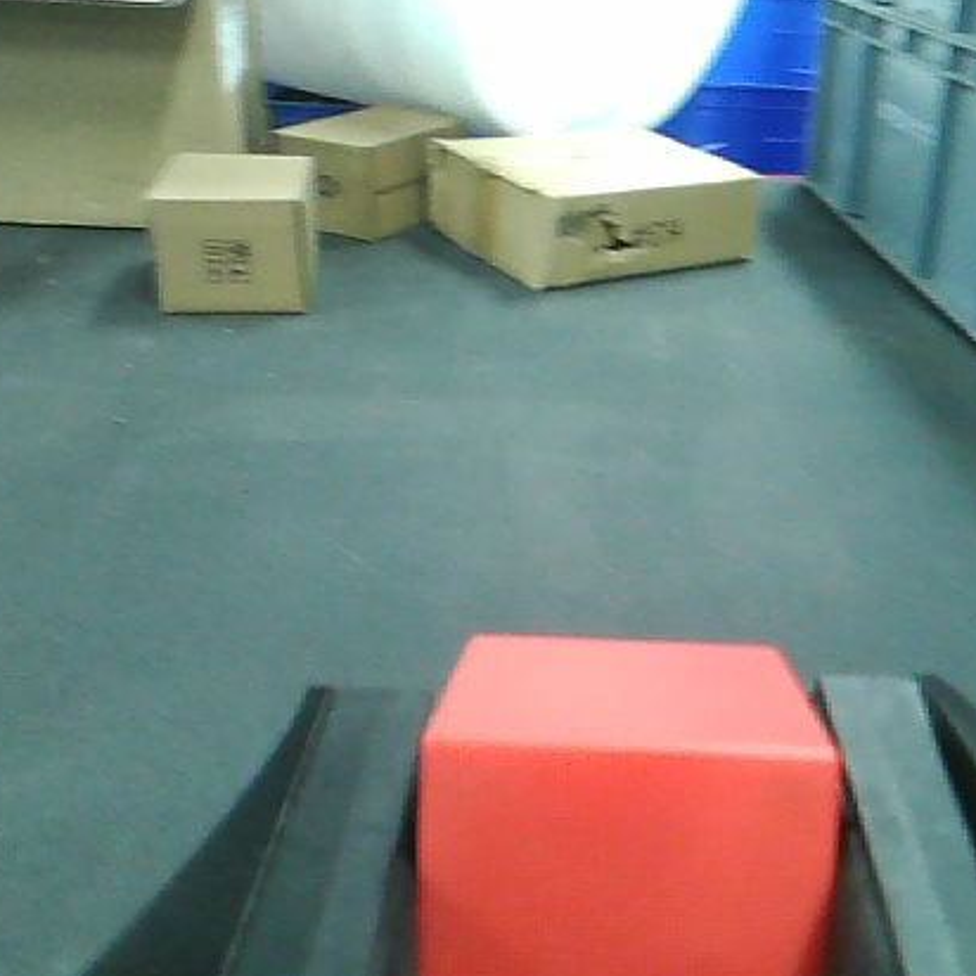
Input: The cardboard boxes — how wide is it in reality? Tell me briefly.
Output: 12.3 cm wide.
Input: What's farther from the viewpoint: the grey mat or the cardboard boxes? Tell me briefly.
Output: The cardboard boxes, by depth.
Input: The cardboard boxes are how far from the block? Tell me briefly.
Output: 89.8 cm or so.
